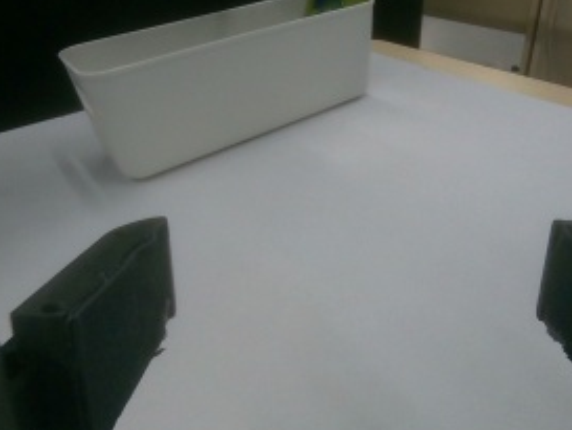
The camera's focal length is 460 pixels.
the long white bin at (189, 84) length estimate: 0.26 metres.
the long white bin at (189, 84) z distance from camera: 0.35 metres.
